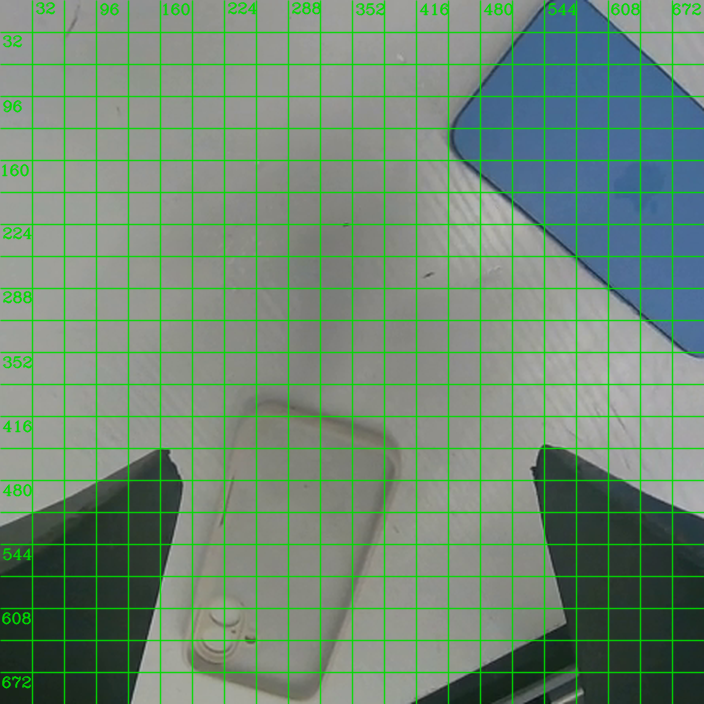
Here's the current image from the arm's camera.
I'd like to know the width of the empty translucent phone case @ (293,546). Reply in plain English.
Something like 7.5 cm.

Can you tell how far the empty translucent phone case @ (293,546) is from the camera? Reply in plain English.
It's roughly 29.8 cm from the lens.

